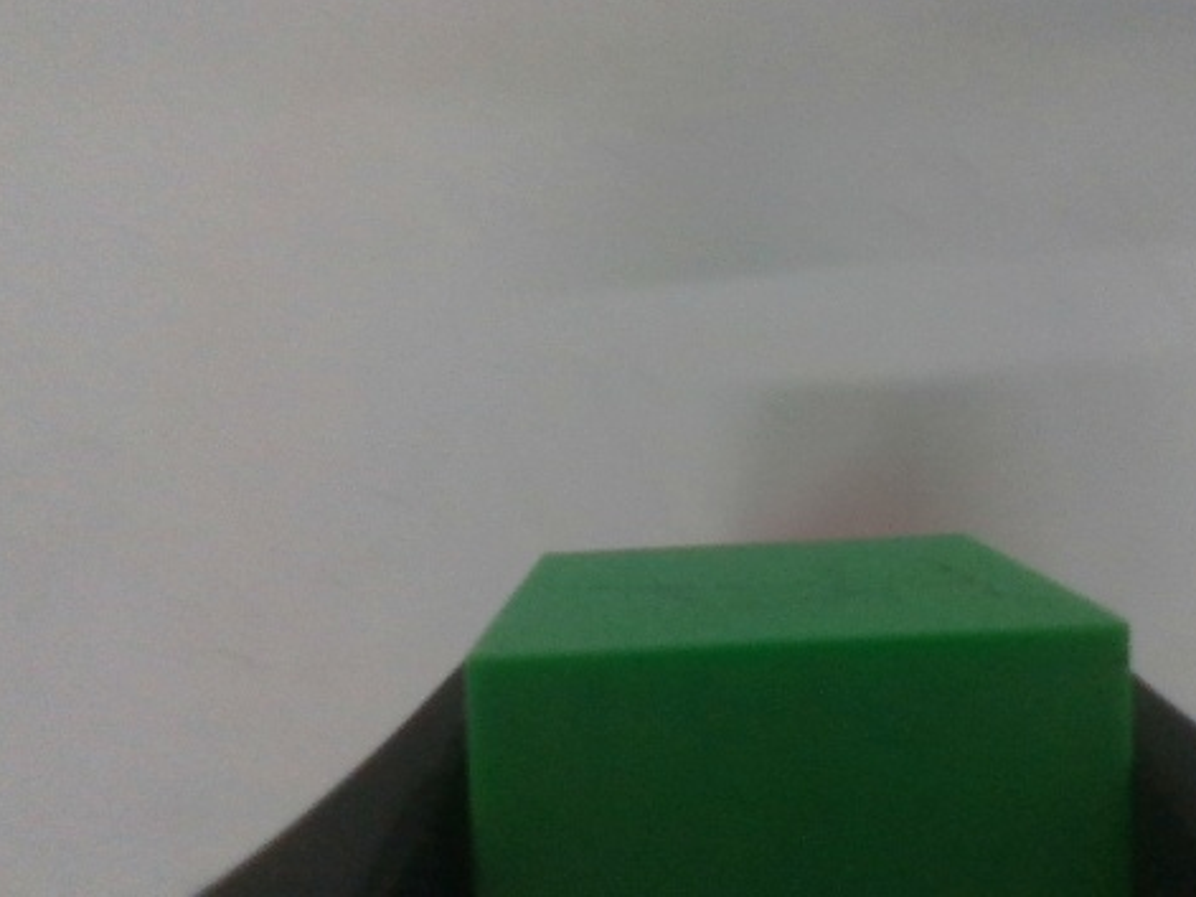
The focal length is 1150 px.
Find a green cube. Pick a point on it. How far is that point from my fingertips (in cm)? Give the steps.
Where the fingertips would meet: pixel (783, 739), depth ≈ 11.9 cm
Green cube: pixel (816, 717), depth ≈ 9.3 cm
Ahead = object depth − fingertip depth = 9.3 − 11.9 = -2.6 cm
Right of the fingertips ≈ 0.2 cm
Down from the fingertips ≈ -0.9 cm
Total distance = √(ahead² + right² + down²) = √((-2.6)² + 0.2² + (-0.9)²) = 2.8 cm
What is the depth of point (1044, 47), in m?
0.287
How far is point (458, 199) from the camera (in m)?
0.255
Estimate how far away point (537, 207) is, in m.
0.259
